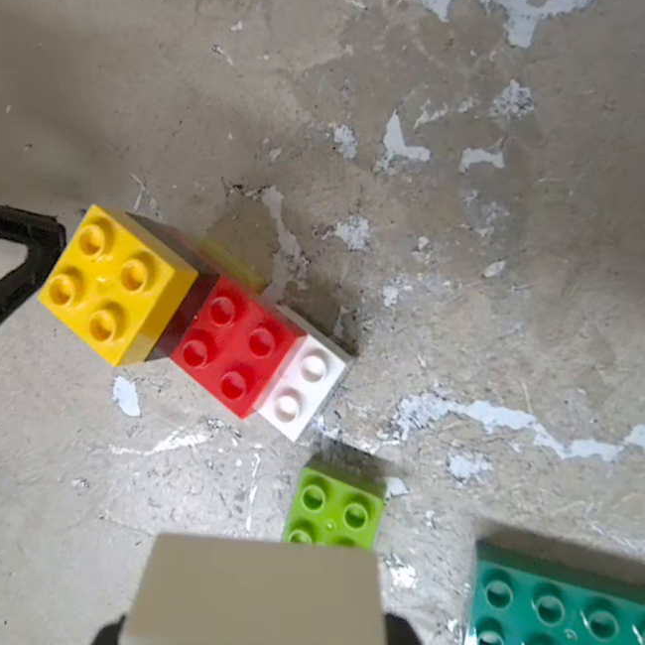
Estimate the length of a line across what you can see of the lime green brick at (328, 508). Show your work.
Real span ~ 3.1 cm
Edges: (294, 499), (378, 522)
Span in the image = sqrt((378 - 294)**2 + (522 - 499)**2) = 87 px
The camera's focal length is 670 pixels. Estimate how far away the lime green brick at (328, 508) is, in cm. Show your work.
Depth = focal length * real span / span in the image = 670 * 3.1 / 87 = 23.9 cm
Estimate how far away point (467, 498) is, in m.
0.251
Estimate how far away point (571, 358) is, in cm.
24.3
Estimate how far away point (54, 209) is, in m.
0.305
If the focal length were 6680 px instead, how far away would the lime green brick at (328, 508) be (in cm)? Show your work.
Depth = focal length * real span / span in the image = 6680 * 3.1 / 87 = 238.0 cm
